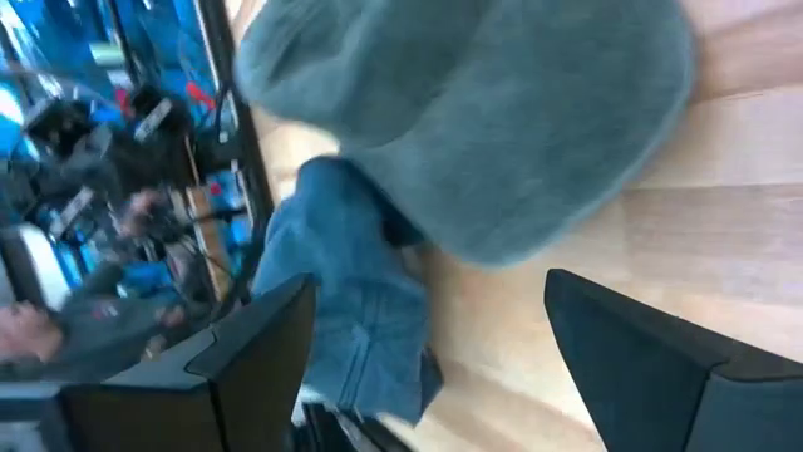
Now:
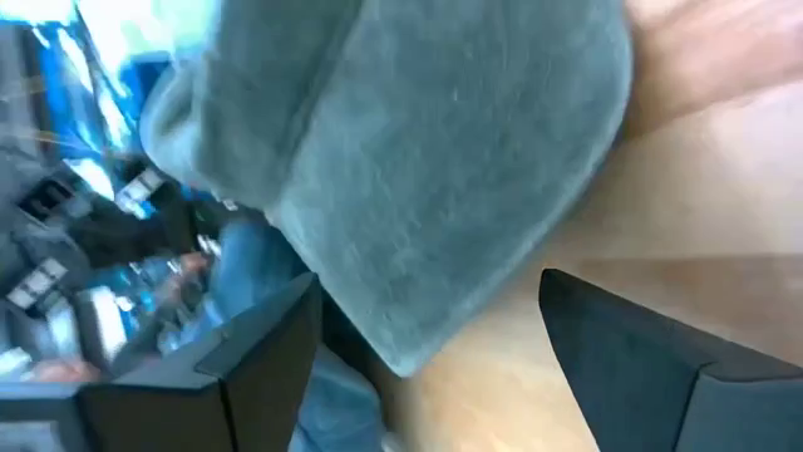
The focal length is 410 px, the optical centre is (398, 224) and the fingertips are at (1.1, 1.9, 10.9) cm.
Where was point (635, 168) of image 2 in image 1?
[696, 127]
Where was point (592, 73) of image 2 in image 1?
[669, 65]
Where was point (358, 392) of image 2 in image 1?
[415, 294]
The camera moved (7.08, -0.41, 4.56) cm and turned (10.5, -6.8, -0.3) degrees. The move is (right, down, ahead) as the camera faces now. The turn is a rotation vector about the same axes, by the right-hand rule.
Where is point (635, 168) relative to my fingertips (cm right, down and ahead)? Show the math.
Match in image 1: (696, 127)
Lens distortion: small
Without the rotation = (696, 127) rotated by (-10.5, 6.8, 0.3) degrees = (768, 200)
Shift in x = 768 - 635 = 133 px
Pixels from centre = 768 - 398 = 370 px
Depth = (focal length * move right - pixels from centre * move ahead) / shift = (410 * 7.08 - 370 * 4.56) / 133 = (2902.8 - 1687.2) / 133 = 1215.6 / 133 = 9.1 cm
Right of the camera = (x - centre x) * depth / focal length = (635 - 398) * 9.1 / 410 = 5.3 cm
Down from the camera = (y - centre y) * depth / focal length = (168 - 224) * 9.1 / 410 = -1.2 cm
From the fingertips = (right, down, depth) - fingertips = (5.3, -1.2, 9.1) - (1.1, 1.9, 10.9) = (4.2, -3.1, -1.8) cm
If I closed now, would that point be between the fingertips? no
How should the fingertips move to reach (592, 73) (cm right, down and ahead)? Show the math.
Match in image 1: (669, 65)
Lens distortion: small
Without the rotation = (669, 65) rotated by (-10.5, 6.8, 0.3) degrees = (728, 138)
Shift in x = 728 - 592 = 136 px
Pixels from centre = 728 - 398 = 330 px
Depth = (focal length * move right - pixels from centre * move ahead) / shift = (410 * 7.08 - 330 * 4.56) / 136 = (2902.8 - 1504.8) / 136 = 1398 / 136 = 10.3 cm
Right of the camera = (x - centre x) * depth / focal length = (592 - 398) * 10.3 / 410 = 4.9 cm
Down from the camera = (y - centre y) * depth / focal length = (73 - 224) * 10.3 / 410 = -3.8 cm
From the fingertips = (right, down, depth) - fingertips = (4.9, -3.8, 10.3) - (1.1, 1.9, 10.9) = (3.8, -5.7, -0.6) cm
If I closed now, would that point be between the fingertips? no
